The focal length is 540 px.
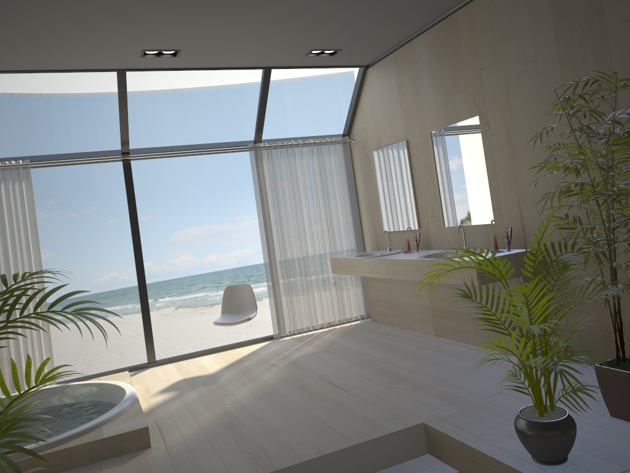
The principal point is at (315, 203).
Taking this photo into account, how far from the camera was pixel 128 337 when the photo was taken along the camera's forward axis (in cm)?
1486

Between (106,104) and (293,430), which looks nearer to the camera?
(293,430)

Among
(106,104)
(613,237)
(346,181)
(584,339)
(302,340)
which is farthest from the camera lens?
(106,104)

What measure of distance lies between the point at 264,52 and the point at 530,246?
3332 mm

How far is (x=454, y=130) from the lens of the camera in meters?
4.62

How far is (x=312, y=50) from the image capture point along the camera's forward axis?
16.4 ft

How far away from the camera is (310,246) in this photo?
5.98m

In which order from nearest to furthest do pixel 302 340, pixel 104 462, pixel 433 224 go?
pixel 104 462 → pixel 433 224 → pixel 302 340

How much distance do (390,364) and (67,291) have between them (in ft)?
40.5

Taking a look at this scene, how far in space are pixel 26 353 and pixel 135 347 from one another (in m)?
10.7

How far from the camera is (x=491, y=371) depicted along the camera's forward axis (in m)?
3.76

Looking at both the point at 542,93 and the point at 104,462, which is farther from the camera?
the point at 542,93

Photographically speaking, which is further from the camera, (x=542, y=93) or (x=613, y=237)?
(x=542, y=93)

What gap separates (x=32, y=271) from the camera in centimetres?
488

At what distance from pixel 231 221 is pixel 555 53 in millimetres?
13044

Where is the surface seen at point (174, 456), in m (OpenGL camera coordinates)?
(-0.79, -1.41, -3.05)

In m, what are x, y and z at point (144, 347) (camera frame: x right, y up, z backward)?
(-4.71, -3.94, -15.01)

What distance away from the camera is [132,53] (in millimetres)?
4466

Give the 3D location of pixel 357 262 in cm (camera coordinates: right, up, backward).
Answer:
(42, -57, -536)

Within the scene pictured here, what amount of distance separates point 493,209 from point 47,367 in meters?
4.13

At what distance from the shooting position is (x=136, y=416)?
11.3ft

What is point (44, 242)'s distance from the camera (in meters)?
14.1

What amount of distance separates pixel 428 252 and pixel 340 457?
240 cm
